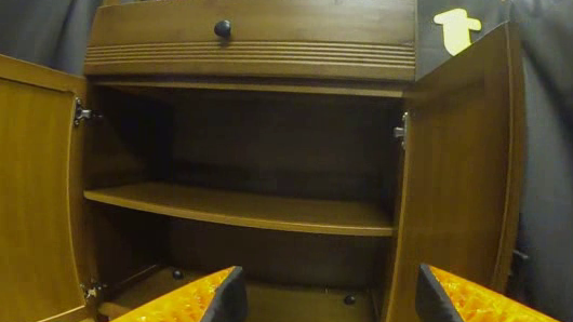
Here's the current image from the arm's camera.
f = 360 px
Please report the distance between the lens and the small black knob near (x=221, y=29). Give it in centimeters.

Estimated at 46.1cm.

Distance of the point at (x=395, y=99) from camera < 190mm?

no

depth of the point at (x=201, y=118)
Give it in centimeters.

Estimated at 90.1cm.

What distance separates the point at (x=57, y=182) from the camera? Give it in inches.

Looks like 19.1in.

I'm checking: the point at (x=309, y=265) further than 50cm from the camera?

yes

